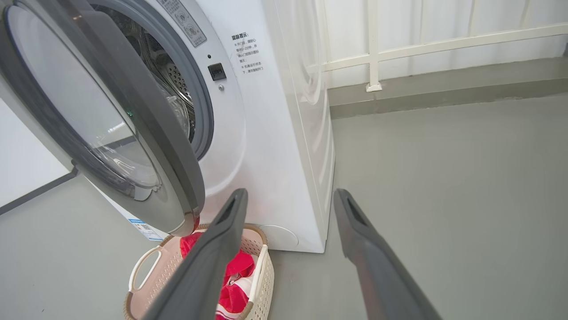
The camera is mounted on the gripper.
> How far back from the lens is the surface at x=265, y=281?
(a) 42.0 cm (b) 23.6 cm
a
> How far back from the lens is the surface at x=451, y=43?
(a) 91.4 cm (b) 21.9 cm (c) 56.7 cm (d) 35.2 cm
a
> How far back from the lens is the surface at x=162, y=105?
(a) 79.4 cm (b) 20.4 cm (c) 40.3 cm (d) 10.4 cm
b
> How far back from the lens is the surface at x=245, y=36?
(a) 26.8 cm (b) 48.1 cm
a
